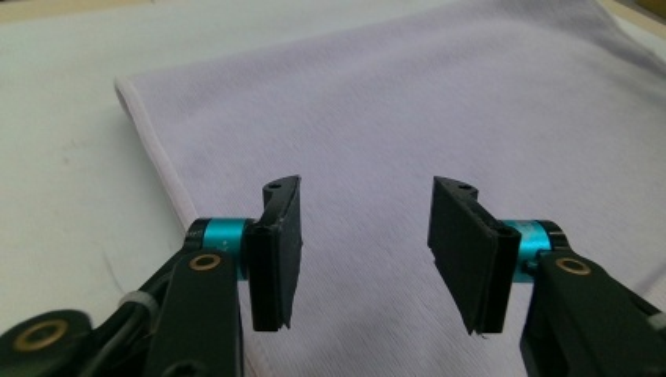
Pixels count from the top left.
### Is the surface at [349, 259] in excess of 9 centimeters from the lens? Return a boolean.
True

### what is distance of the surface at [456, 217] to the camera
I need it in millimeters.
Approximately 89 millimeters

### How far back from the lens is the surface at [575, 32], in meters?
Approximately 0.314 meters

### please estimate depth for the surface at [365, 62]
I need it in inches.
Approximately 9.4 inches

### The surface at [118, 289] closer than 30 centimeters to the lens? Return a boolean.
True

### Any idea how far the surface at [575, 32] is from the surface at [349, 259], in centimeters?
Approximately 32.6 centimeters

